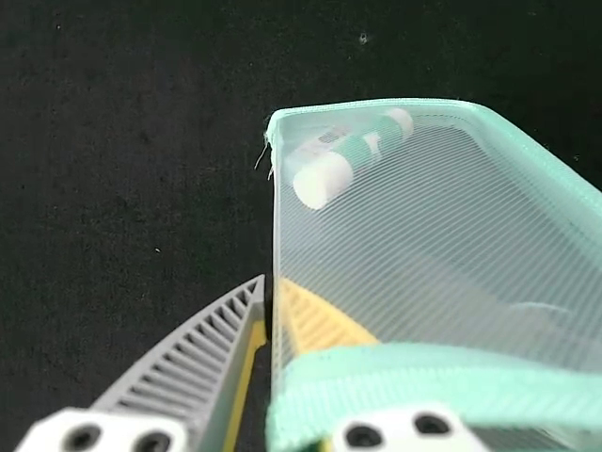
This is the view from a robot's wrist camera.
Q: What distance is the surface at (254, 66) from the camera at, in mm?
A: Approximately 251 millimeters.
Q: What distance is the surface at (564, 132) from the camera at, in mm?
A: Approximately 234 millimeters.
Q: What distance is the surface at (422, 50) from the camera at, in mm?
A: Approximately 244 millimeters.
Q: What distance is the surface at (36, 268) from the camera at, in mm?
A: Approximately 251 millimeters.
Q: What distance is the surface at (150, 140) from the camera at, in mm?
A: Approximately 252 millimeters.
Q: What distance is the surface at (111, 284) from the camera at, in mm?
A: Approximately 246 millimeters.
